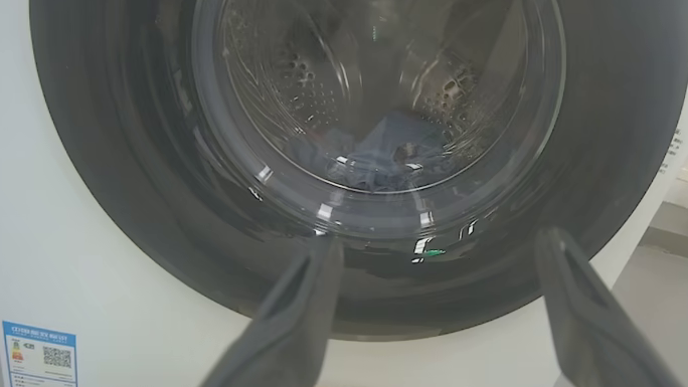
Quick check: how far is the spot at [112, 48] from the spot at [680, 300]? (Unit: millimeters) 1341 millimeters
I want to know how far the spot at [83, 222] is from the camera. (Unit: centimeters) 48.0 centimeters
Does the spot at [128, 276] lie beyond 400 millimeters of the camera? Yes
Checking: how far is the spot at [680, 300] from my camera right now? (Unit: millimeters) 1134 millimeters
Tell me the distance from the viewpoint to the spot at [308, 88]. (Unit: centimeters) 42.7 centimeters
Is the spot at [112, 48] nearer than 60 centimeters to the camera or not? Yes
